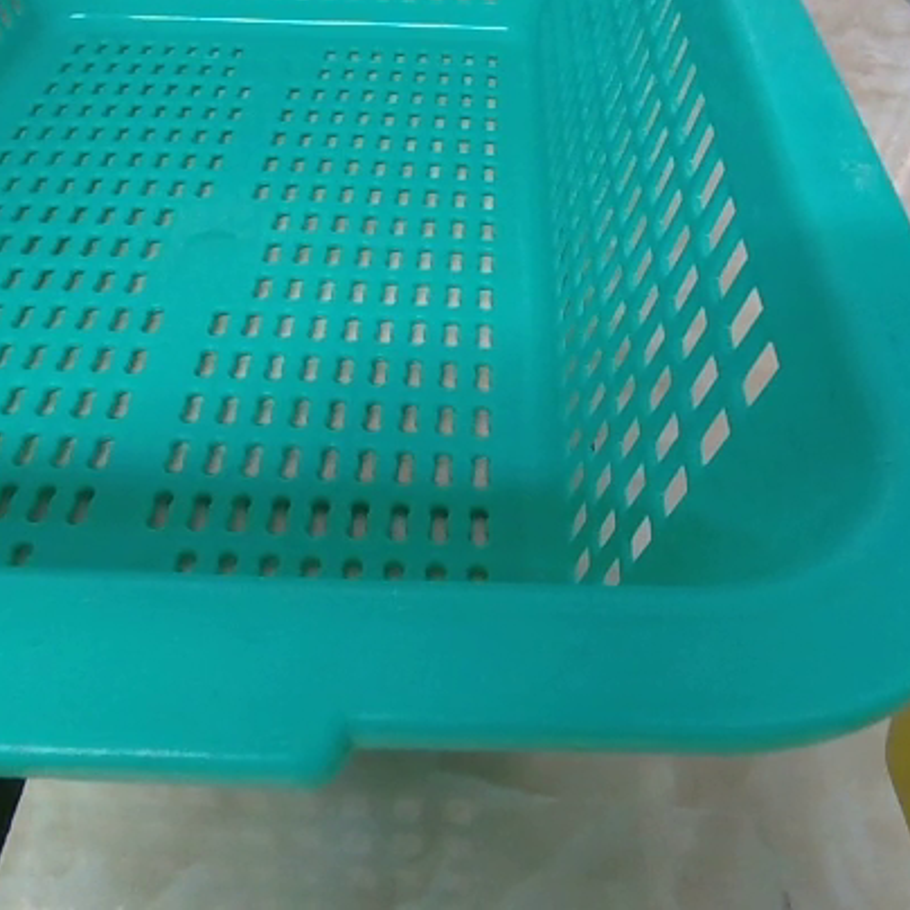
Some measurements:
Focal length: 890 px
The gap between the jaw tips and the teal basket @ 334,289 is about 0.172 m.
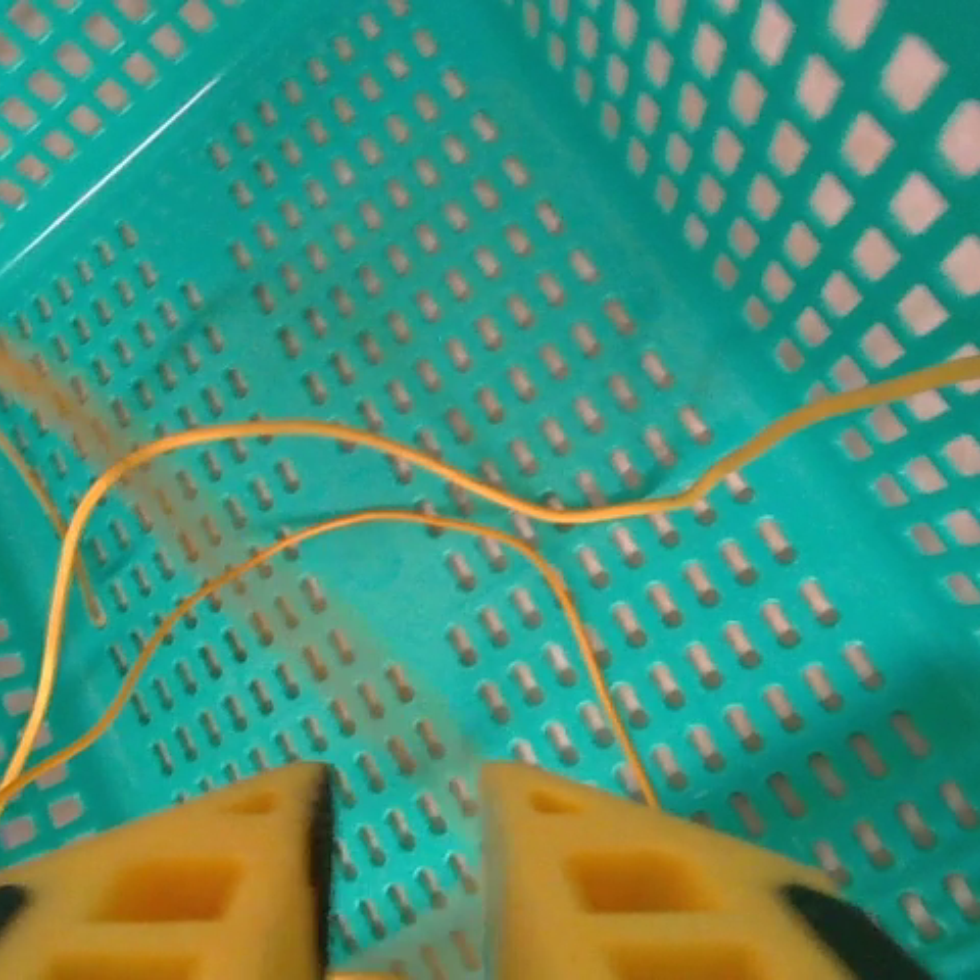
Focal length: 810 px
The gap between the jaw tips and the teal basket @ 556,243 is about 0.141 m.
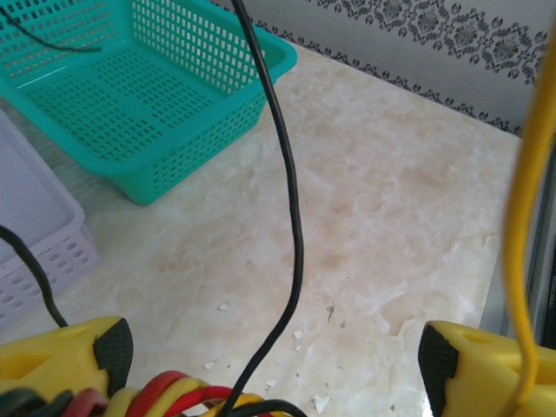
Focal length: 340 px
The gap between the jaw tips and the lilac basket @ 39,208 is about 0.363 m.
